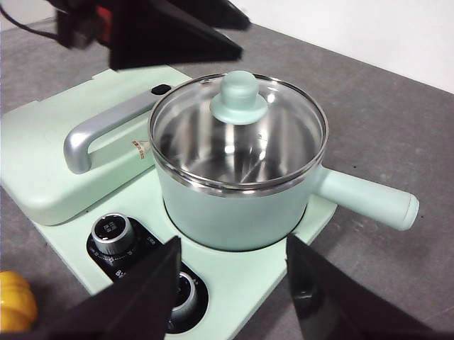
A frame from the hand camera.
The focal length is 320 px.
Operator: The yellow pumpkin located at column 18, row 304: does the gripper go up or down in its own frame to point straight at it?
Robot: down
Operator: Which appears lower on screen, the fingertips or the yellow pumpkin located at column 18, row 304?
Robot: the yellow pumpkin located at column 18, row 304
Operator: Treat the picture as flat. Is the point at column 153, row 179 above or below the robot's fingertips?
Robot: above
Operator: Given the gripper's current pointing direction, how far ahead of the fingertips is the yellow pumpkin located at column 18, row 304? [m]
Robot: 0.107
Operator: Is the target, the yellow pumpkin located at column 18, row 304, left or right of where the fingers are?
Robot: left
